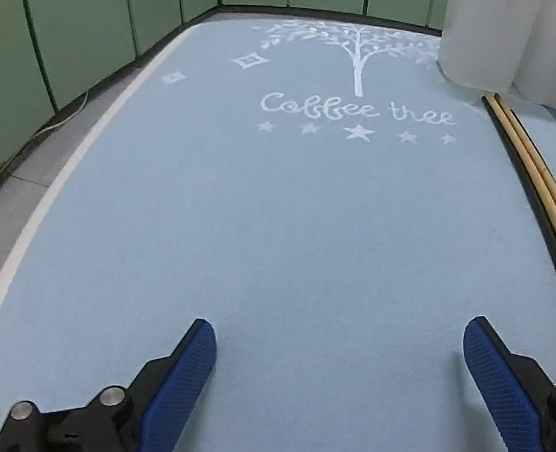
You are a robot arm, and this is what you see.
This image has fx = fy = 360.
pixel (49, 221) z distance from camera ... 6.7 in.
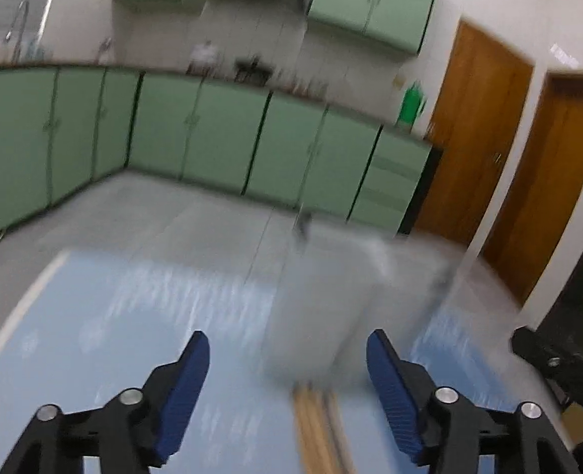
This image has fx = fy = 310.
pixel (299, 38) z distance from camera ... 83.7 in.
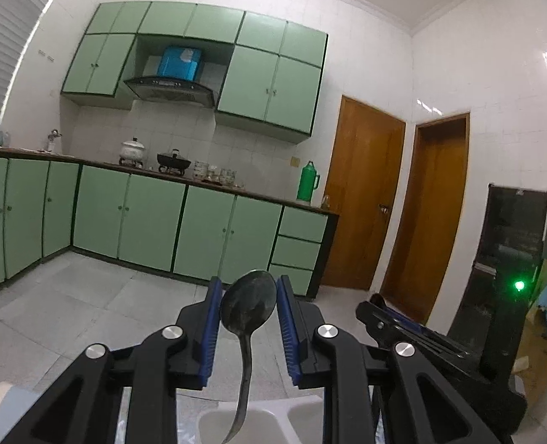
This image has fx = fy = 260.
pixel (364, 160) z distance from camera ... 104.6 in.
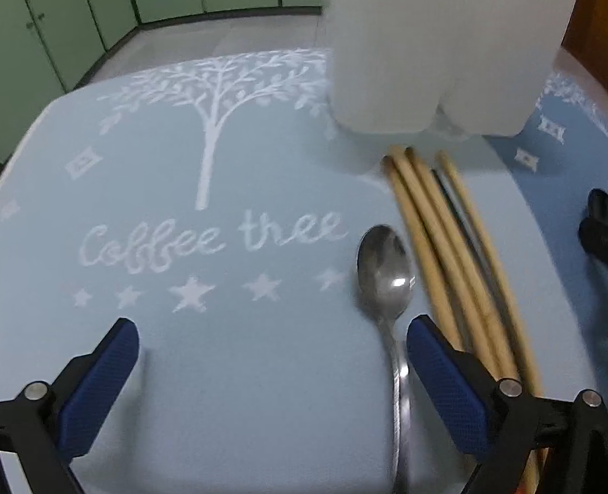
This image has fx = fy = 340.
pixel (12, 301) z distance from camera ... 5.0 in.
